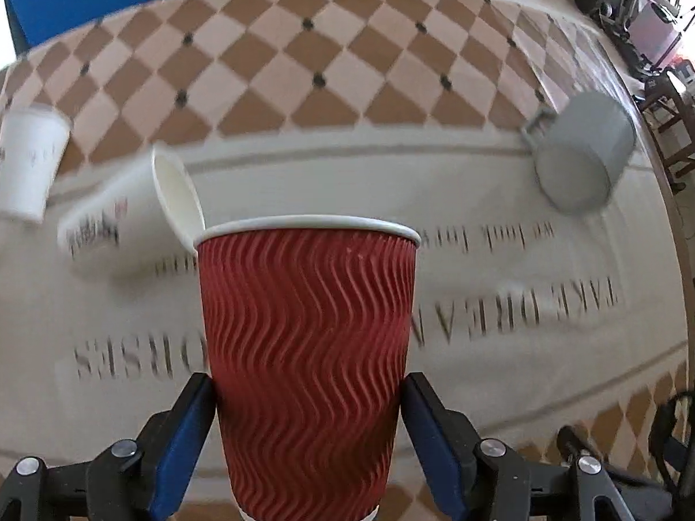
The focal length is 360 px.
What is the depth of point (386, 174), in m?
0.260
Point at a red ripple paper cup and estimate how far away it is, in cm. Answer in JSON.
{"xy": [305, 300], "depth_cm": 8.7}
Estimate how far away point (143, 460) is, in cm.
6.8
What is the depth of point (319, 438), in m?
0.090
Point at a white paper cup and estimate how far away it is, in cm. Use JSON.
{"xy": [33, 134], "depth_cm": 20.3}
